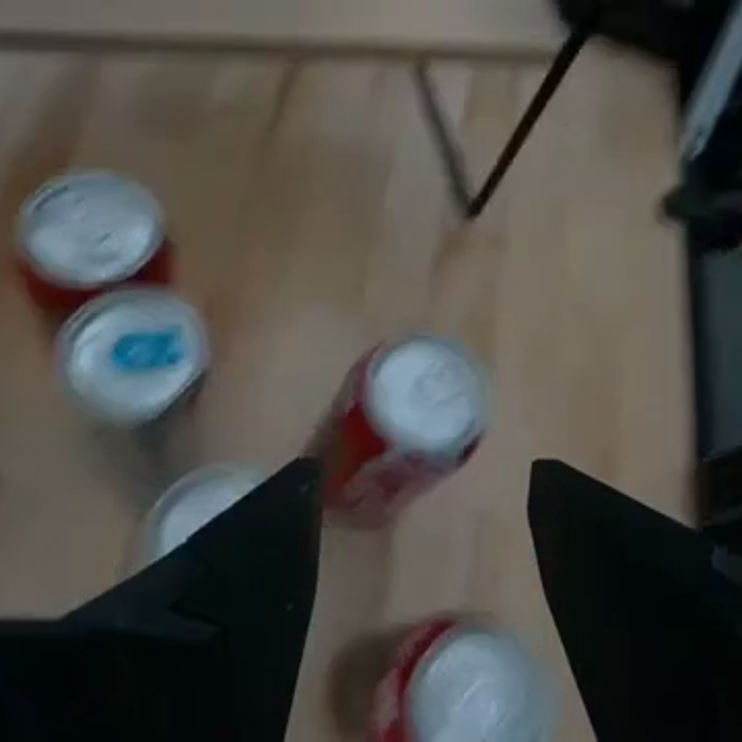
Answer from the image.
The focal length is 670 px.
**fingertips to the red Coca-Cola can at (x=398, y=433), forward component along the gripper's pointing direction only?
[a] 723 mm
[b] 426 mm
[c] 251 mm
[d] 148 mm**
d

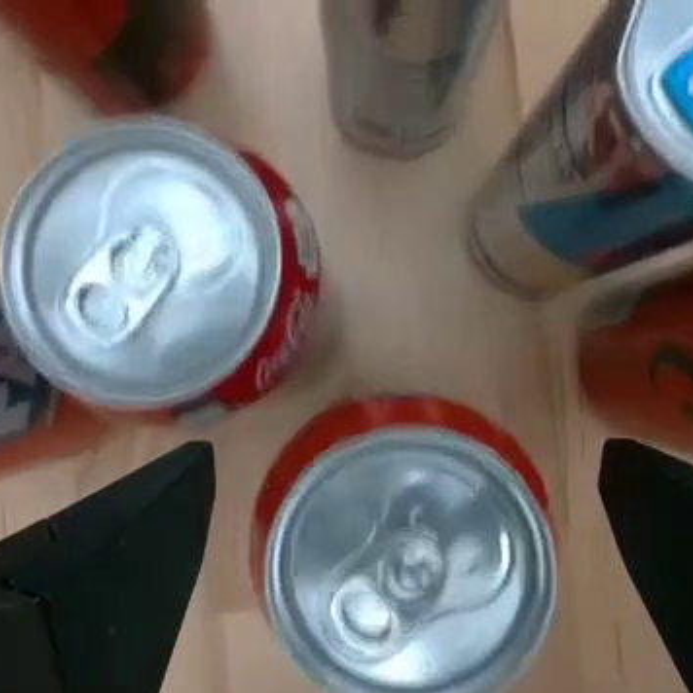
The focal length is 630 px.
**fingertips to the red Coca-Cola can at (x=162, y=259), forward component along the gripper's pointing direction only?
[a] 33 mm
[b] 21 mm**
b

